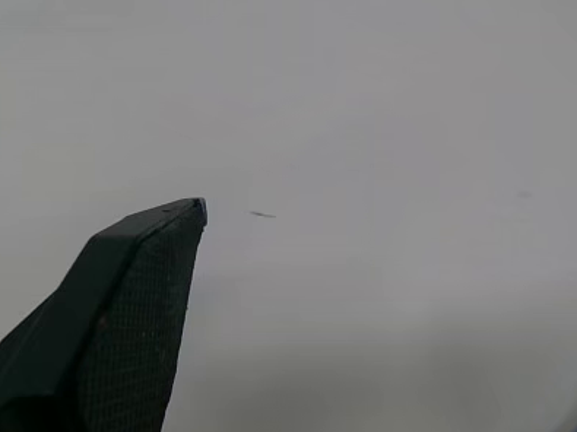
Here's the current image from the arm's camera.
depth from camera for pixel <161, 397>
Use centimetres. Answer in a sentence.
Its depth is about 8 centimetres.
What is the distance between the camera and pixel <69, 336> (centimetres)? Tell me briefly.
6 centimetres or so.
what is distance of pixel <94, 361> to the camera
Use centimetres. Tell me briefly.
Close to 7 centimetres.
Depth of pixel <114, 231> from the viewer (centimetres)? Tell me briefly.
8 centimetres, roughly.
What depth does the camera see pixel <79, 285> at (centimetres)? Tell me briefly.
About 7 centimetres from the camera.
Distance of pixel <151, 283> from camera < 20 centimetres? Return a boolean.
True
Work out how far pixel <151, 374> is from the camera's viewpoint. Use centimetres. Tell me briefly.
8 centimetres, roughly.
